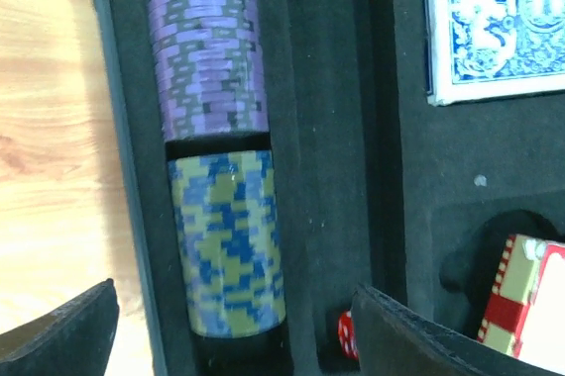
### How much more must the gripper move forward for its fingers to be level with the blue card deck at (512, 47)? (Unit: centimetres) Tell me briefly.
About 7.9 cm, forward only.

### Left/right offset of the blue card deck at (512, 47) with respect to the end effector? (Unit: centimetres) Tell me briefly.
Best guess: 10.5 cm right.

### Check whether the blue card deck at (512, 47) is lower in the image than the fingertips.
No.

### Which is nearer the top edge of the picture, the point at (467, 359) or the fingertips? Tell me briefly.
The fingertips are closer to the top edge than the point at (467, 359).

